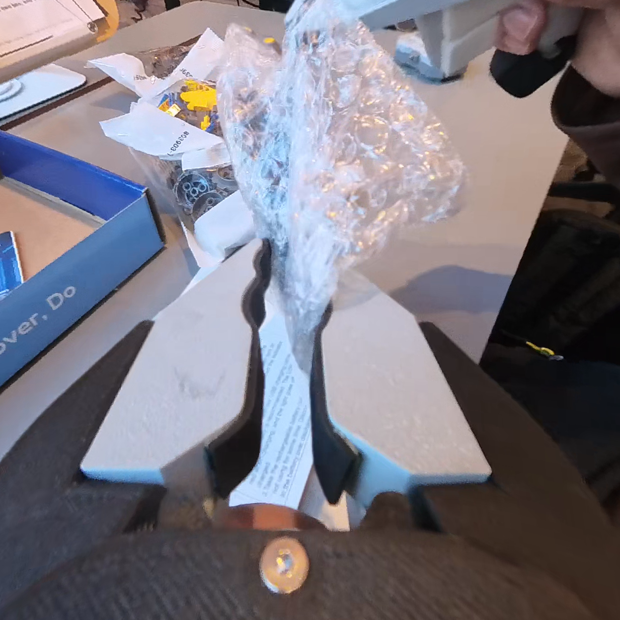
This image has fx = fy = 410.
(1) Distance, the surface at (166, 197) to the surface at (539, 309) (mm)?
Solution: 716 mm or so.
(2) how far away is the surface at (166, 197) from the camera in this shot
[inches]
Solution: 13.8 in from the camera.
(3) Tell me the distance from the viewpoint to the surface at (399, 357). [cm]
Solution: Looks like 8.7 cm.
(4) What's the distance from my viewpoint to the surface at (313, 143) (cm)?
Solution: Somewhere near 10.8 cm.
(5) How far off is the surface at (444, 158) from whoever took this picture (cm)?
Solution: I'd estimate 10.4 cm.
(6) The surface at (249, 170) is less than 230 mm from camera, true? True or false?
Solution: True.
